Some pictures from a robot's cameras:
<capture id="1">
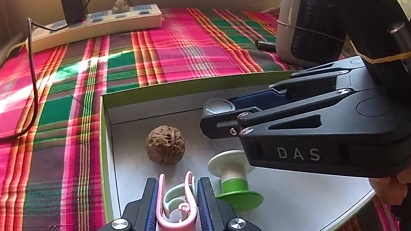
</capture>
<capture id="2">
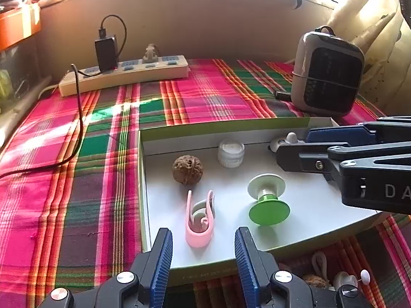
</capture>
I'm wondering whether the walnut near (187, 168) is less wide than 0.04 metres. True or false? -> true
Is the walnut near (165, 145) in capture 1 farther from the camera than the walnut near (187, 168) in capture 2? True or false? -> false
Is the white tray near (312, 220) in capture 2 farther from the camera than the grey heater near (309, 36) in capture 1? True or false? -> false
